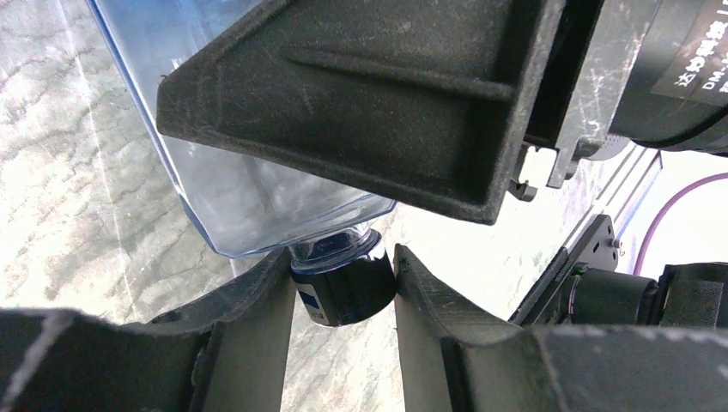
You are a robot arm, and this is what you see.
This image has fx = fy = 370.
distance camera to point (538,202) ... 12.7 inches
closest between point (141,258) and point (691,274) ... Point (141,258)
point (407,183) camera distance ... 3.0 inches
